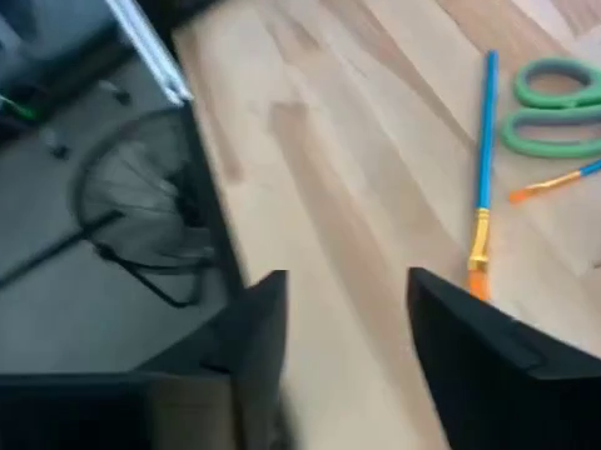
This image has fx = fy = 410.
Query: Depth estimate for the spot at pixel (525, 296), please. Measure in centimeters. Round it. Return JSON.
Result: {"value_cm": 22}
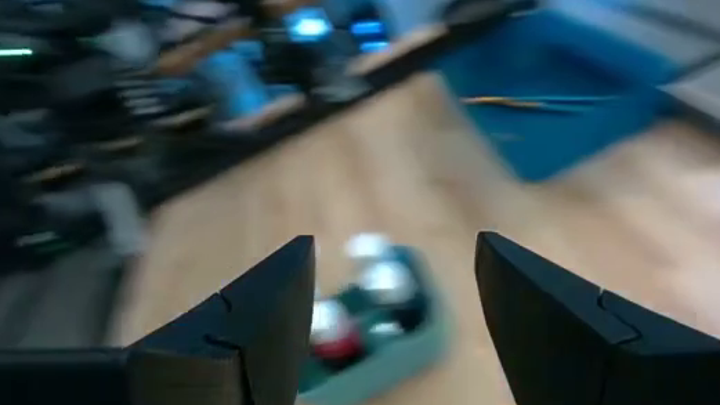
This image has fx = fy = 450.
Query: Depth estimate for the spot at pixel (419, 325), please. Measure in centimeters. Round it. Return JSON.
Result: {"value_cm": 38}
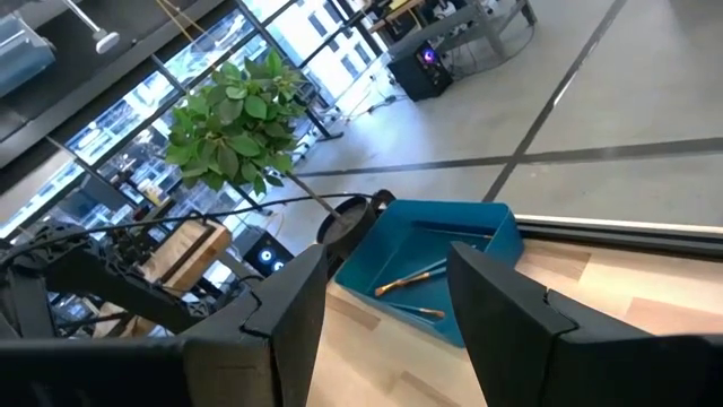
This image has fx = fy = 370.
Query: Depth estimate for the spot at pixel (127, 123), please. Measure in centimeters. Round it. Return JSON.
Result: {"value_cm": 400}
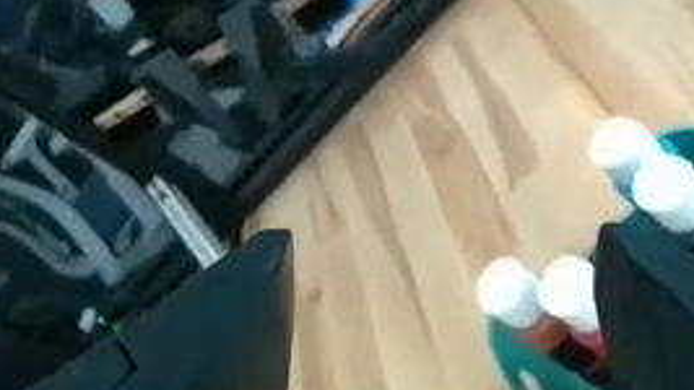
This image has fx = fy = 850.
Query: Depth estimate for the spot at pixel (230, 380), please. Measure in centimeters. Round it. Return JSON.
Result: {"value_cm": 7}
